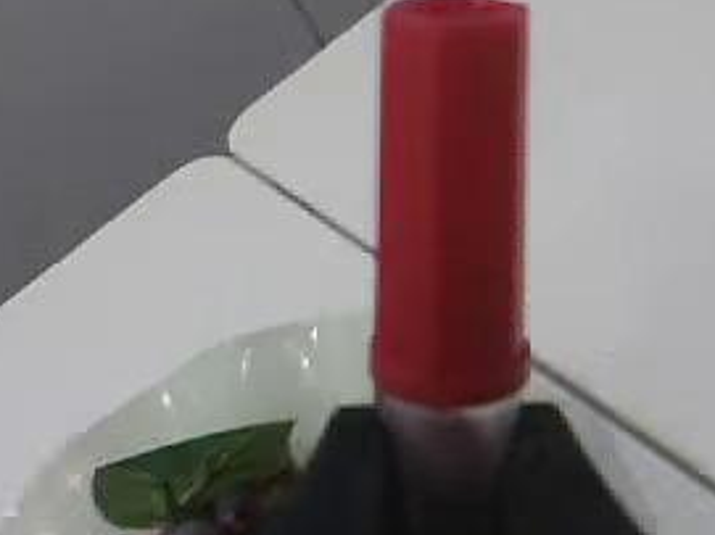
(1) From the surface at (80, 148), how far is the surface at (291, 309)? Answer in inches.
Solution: Roughly 23.3 in.
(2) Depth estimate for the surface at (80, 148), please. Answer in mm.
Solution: Roughly 1149 mm.
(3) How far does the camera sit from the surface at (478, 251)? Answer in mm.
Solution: Roughly 102 mm.
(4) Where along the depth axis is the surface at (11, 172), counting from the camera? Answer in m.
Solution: Roughly 1.126 m.
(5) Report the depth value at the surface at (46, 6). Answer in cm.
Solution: Roughly 109.7 cm.
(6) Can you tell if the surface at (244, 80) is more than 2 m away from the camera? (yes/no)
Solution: No.
